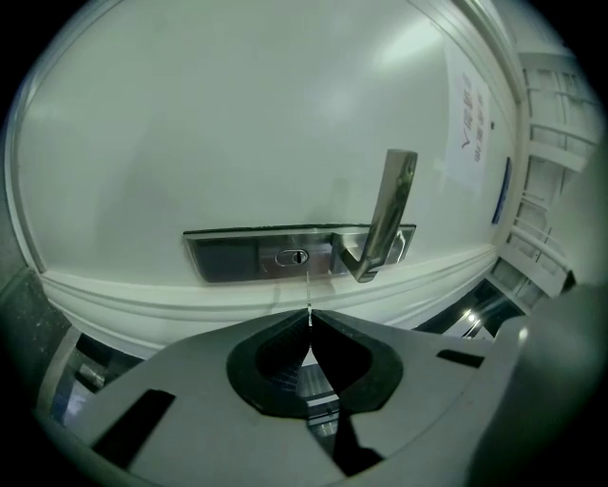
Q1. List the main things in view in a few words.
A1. Door, handle, lock plate, paper, gripper

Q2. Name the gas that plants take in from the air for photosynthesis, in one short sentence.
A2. Plants take in carbon dioxide for photosynthesis.

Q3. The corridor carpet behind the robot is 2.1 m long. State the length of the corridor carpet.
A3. The corridor carpet is 2.1 m long.

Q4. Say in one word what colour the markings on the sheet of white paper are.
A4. Red

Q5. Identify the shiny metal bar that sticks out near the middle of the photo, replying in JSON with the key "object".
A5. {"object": "lever handle"}

Q6. At what distance from the camera does the steel lock plate at x=237, y=254 appear?
A6. 155 millimeters

